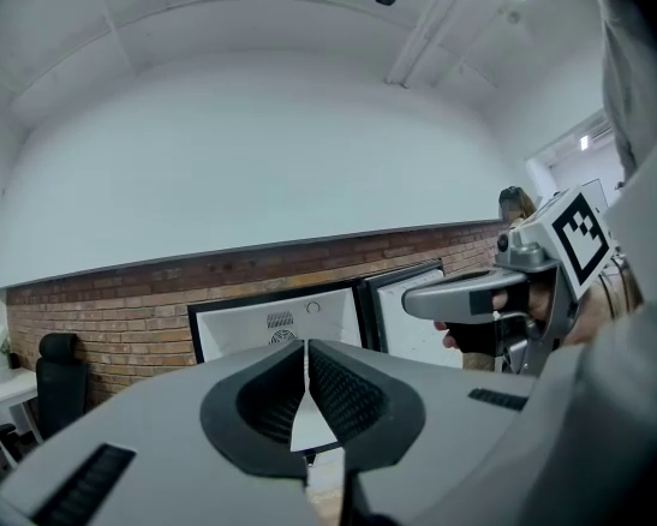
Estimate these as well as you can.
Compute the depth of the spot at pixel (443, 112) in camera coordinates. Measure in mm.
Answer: 1296 mm
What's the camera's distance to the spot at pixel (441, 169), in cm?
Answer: 107.4 cm
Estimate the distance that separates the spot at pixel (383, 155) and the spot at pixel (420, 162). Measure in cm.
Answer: 29.0 cm
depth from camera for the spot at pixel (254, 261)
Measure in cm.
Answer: 78.3 cm
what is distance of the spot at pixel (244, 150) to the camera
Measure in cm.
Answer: 70.4 cm
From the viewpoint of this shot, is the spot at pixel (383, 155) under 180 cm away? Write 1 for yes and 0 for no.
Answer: 1
